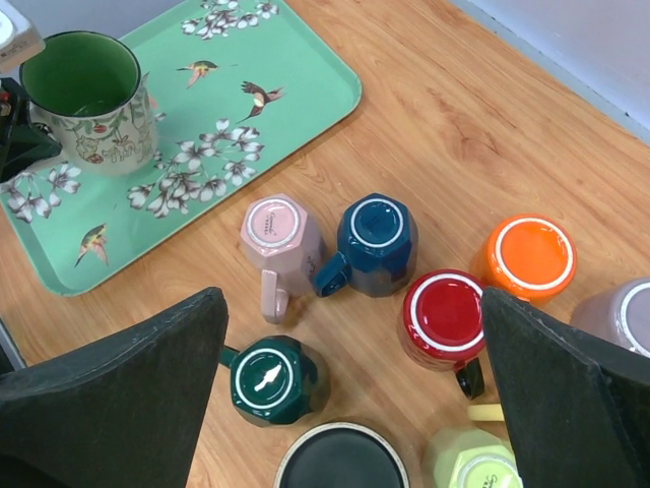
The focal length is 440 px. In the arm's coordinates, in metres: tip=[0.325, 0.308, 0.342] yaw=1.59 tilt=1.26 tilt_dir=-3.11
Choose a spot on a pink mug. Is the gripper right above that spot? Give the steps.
Pink mug: pixel (280, 234)
Where the gripper would land: (364, 377)
Offset right in the image ≈ -0.072 m
Offset up in the image ≈ 0.114 m
Image right, in the arm's axes = (cos(yaw), sin(yaw)) = (cos(1.59), sin(1.59)) = (-0.019, 1.000)
Image up, in the arm's axes = (-sin(yaw), cos(yaw)) = (-1.000, -0.019)
Move = offset right × image right + offset up × image up = -0.072 × (-0.019, 1.000) + 0.114 × (-1.000, -0.019) = (-0.113, -0.074) m
New position = tip + move = (0.325, 0.308) + (-0.113, -0.074) = (0.212, 0.234) m
Distance to move = √((-0.113)² + (-0.074)²) = 0.135 m
Lined up (within 0.02 m)? 0.135 ≥ 0.02, so no
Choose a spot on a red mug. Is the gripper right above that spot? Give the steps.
Red mug: pixel (442, 341)
Where the gripper would land: (364, 377)
Offset right in the image ≈ 0.069 m
Offset up in the image ≈ 0.023 m
Image right, in the arm's axes = (cos(yaw), sin(yaw)) = (cos(1.59), sin(1.59)) = (-0.019, 1.000)
Image up, in the arm's axes = (-sin(yaw), cos(yaw)) = (-1.000, -0.019)
Move = offset right × image right + offset up × image up = 0.069 × (-0.019, 1.000) + 0.023 × (-1.000, -0.019) = (-0.024, 0.069) m
New position = tip + move = (0.325, 0.308) + (-0.024, 0.069) = (0.301, 0.377) m
Distance to move = √((-0.024)² + 0.069²) = 0.073 m
Lined up (within 0.02 m)? 0.073 ≥ 0.02, so no
